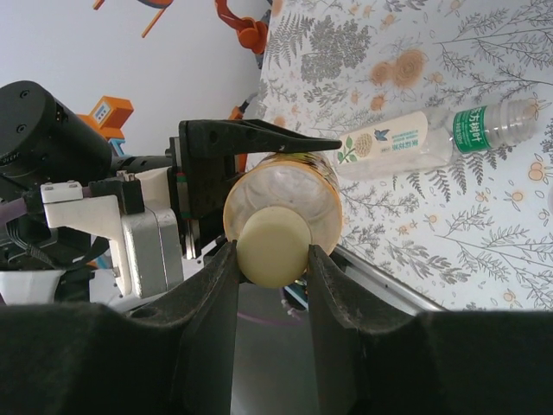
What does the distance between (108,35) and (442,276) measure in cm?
65.7

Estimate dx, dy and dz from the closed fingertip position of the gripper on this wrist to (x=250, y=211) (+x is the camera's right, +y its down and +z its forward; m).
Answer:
(-0.012, -0.017, 0.019)

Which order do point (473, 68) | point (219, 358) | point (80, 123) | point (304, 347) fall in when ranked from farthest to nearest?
point (304, 347), point (473, 68), point (80, 123), point (219, 358)

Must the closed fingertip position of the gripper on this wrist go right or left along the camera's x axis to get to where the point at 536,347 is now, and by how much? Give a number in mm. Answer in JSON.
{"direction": "right", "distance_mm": 26}

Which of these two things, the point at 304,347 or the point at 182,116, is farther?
the point at 182,116

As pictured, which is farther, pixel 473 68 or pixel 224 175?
pixel 473 68

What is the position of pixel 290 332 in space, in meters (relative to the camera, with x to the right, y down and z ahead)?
(0.023, 0.229, 0.616)

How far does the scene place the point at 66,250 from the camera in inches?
8.78

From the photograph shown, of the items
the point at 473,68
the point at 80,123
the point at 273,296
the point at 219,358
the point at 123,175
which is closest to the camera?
the point at 219,358

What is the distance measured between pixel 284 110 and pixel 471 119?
38.0 centimetres

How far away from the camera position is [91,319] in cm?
3.7

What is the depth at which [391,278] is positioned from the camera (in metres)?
0.438

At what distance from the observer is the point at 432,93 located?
1.284 feet

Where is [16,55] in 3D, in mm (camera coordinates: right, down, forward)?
(-419, -241, 540)

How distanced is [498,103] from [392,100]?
0.130 metres

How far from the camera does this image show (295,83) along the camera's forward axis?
61.0 centimetres

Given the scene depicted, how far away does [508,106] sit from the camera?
0.294 meters

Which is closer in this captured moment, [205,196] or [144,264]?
[144,264]

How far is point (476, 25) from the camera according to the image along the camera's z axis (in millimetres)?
351

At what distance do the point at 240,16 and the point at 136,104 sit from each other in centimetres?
29.0

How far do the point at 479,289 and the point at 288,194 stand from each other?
0.933ft

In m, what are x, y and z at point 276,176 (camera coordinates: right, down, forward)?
(-0.001, -0.014, 0.167)

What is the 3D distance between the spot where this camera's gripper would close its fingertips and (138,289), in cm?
6.8

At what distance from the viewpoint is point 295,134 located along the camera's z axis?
262 millimetres

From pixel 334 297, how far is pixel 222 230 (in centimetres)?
17.2

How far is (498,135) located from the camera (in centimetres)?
30.0

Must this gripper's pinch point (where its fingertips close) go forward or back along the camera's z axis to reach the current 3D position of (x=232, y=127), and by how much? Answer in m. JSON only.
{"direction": "forward", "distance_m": 0.064}
